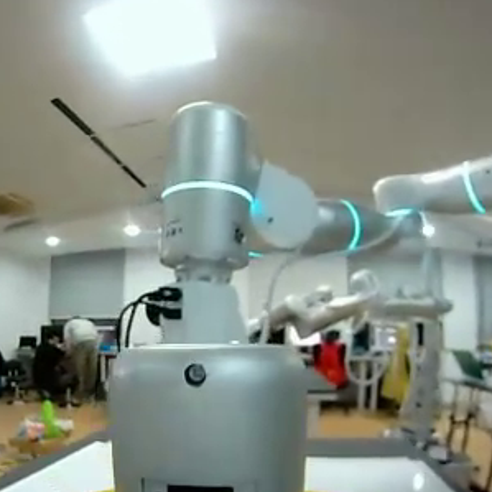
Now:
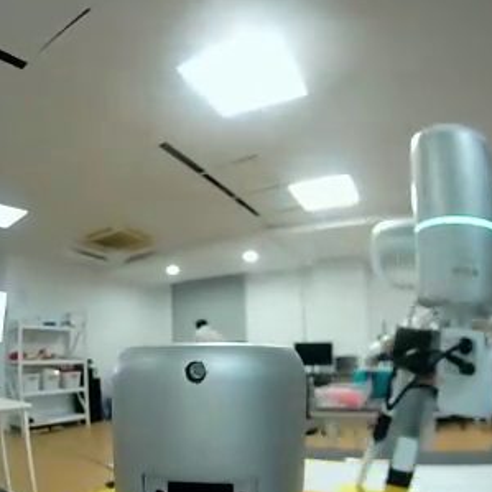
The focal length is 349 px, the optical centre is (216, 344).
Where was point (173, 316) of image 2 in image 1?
[50, 291]
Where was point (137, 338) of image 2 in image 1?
[12, 312]
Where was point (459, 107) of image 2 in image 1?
[377, 94]
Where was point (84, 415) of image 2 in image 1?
out of view
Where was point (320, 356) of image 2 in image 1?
hidden
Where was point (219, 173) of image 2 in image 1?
[109, 137]
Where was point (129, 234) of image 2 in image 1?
[11, 199]
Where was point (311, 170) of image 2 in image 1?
hidden
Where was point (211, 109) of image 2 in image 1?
[111, 65]
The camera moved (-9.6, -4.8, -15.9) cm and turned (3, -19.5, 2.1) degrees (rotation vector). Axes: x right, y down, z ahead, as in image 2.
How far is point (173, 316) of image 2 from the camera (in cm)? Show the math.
In image 1: (50, 291)
Lens distortion: too large to triangulate
Depth by eye ≈ 634.1 cm
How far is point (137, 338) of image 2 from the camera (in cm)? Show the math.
In image 1: (12, 312)
Lens distortion: too large to triangulate
Depth by eye ≈ 605.5 cm
